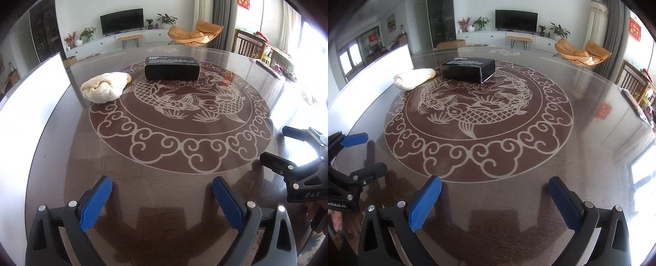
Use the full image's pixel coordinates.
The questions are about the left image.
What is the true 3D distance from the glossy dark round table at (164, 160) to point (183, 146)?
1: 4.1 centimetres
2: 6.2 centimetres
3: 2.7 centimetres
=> 3
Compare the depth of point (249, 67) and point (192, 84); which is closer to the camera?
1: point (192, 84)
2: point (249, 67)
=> 1
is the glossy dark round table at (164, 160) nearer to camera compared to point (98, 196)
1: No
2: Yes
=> 1
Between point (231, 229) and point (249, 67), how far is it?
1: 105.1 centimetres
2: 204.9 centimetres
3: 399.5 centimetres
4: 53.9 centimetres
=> 4
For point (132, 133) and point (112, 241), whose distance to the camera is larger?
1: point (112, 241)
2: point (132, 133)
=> 2
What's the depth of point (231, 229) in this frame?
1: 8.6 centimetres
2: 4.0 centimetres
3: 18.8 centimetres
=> 1
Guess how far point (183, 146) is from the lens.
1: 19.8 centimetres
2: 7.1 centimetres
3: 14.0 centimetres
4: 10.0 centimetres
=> 3
